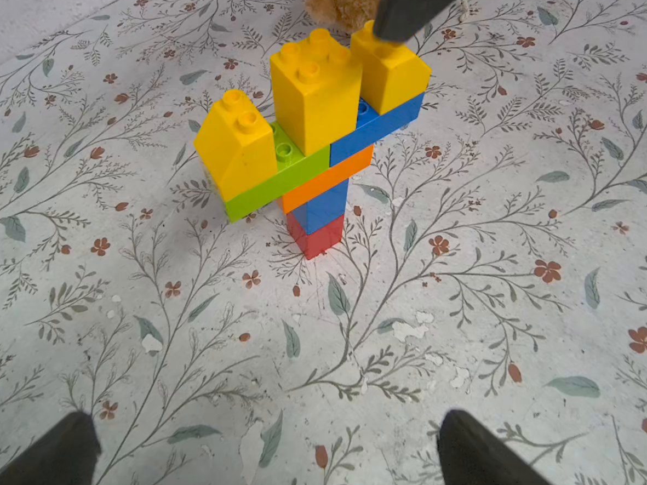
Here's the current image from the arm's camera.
Q1. Is the yellow brick at (314, 66)'s width bigger than 0.08 m? Reply YES or NO.
A1. NO

Q2. Which one is more distant from the lens: the yellow brick at (314, 66) or the blue brick at (376, 125)?
A2. blue brick

Q3. What is the Euclidean distance between the blue brick at (376, 125) and the yellow brick at (314, 66) in metres? Leave out the unit.
A3. 0.045

